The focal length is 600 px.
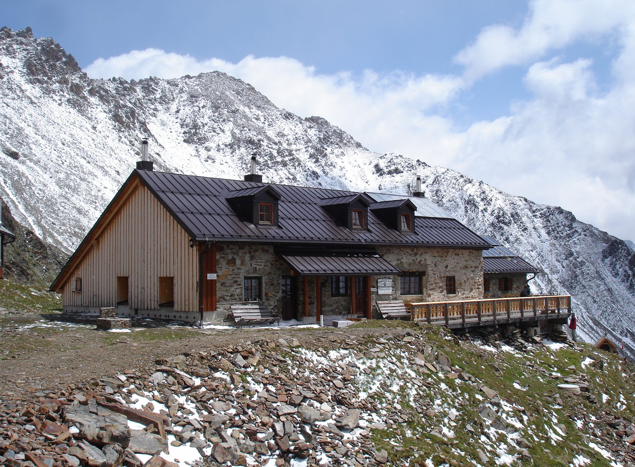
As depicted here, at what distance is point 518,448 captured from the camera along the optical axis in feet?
42.9

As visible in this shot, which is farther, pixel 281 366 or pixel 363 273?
pixel 363 273

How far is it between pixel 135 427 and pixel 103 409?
2.02 ft

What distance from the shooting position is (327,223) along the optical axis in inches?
952

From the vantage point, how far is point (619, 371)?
23891mm

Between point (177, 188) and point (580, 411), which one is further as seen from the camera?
point (177, 188)

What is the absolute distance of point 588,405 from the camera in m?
18.1

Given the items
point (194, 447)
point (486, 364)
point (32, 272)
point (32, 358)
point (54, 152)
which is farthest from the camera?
point (54, 152)

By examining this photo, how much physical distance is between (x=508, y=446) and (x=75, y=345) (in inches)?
396

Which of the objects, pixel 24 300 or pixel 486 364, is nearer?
pixel 486 364

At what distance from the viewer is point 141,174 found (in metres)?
21.8

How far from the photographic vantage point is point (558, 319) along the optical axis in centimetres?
2723

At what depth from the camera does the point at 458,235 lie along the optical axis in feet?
91.3

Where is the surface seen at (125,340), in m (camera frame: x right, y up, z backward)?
(-4.78, -2.66, -15.04)

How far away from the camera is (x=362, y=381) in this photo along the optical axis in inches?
523

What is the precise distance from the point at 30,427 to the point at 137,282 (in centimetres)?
1407

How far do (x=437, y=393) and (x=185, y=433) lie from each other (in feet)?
21.9

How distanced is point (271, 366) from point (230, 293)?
25.0 feet

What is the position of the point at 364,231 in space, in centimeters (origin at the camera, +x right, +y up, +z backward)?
(193, 7, -2464)

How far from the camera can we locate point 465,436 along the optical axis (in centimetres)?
1265

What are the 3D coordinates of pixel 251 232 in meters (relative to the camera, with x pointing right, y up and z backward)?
(-2.27, 0.04, -20.66)

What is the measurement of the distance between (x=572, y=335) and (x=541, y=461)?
1814 cm

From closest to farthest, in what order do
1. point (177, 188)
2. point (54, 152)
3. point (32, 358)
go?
point (32, 358)
point (177, 188)
point (54, 152)
